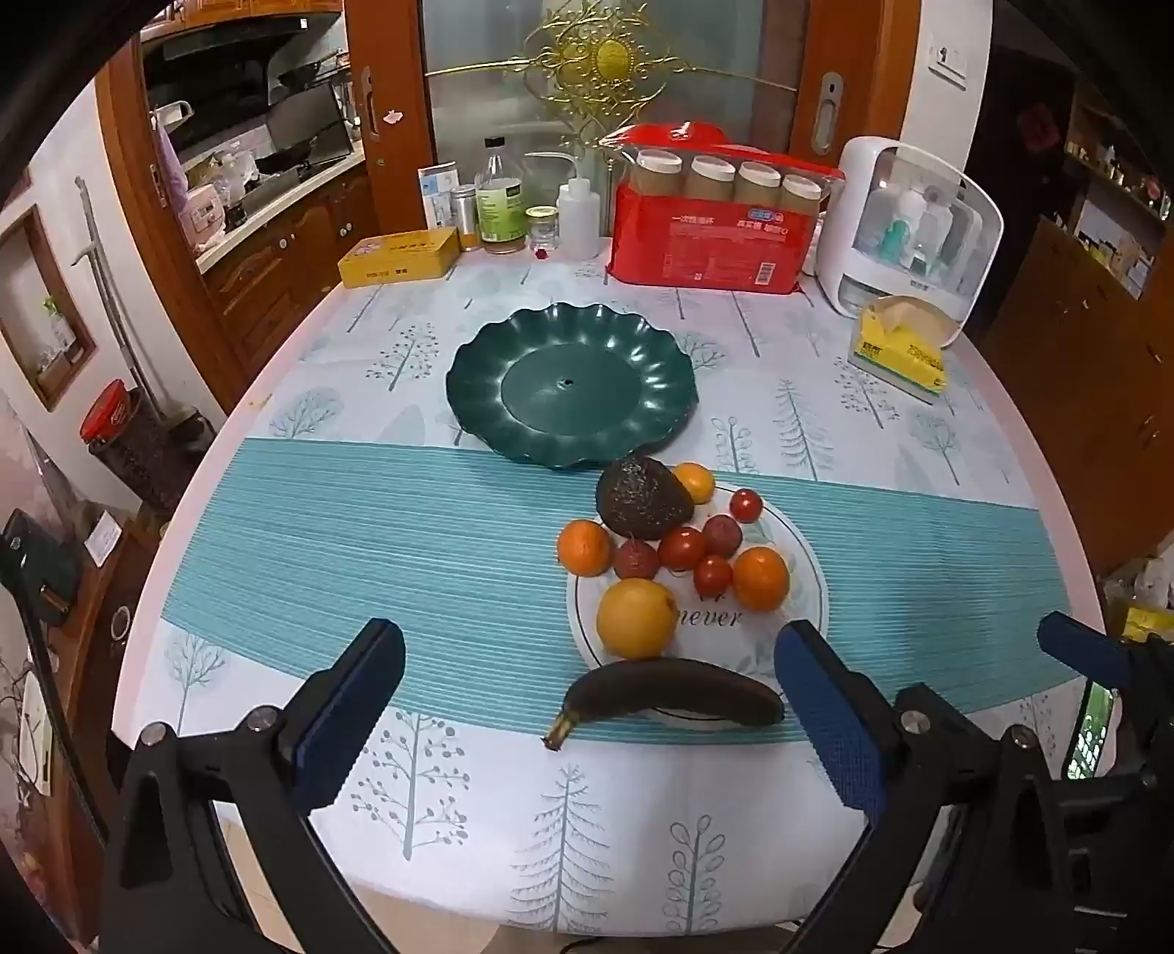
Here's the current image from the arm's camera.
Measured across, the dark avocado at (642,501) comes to 6.0 centimetres.
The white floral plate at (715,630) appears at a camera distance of 30.1 centimetres.
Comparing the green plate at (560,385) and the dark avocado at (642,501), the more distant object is the green plate.
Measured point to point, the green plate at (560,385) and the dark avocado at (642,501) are 18.0 centimetres apart.
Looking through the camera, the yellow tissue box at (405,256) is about 56.0 centimetres away.
